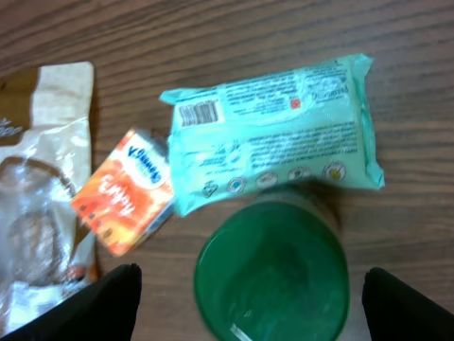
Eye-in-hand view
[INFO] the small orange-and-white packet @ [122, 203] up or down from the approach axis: Down.
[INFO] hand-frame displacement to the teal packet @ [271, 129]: 1.0cm right, 1.8cm up and 10.1cm forward.
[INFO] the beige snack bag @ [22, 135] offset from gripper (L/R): 16.6cm left.
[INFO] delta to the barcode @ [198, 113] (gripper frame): 3.4cm left, 2.5cm up and 11.1cm forward.
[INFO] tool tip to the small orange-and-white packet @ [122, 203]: 14.0cm.
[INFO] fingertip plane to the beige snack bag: 13.4cm.
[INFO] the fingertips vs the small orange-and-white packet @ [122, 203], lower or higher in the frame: Lower.
